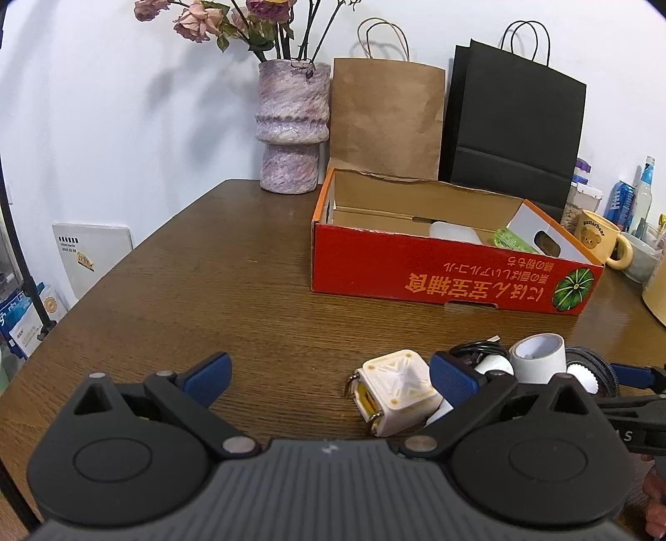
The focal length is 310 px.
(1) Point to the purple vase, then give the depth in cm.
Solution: <291, 125>, 45.9 cm
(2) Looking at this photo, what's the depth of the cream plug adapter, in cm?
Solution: About 16.5 cm.
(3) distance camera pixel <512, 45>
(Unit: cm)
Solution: About 41.5 cm.
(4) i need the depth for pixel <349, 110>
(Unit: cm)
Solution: About 50.1 cm.
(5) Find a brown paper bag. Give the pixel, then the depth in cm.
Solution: <387, 117>, 48.8 cm
